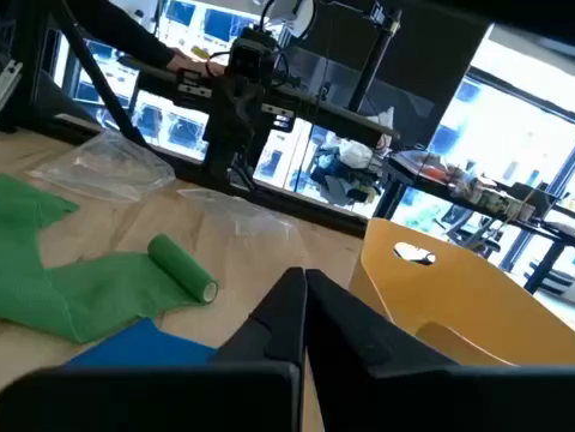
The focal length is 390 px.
1. What distance is point column 2, row 160 from the camera at (metres)?
0.52 m
2. Measure how far point column 465, row 292 and point column 80, row 133 are from each other. I need it in metres.
0.69 m
3. Quick one: point column 80, row 133 nearer the lens than point column 439, row 227? (Y/N)
Y
4. Could you check which is nearer to the camera, point column 465, row 292 or point column 419, row 173?
Point column 465, row 292
5. Point column 2, row 160 is how far from point column 343, row 168 (metres)?
2.87 m
6. Length of the straight line joining point column 419, row 173 and point column 439, row 227 (metres)?
1.39 m
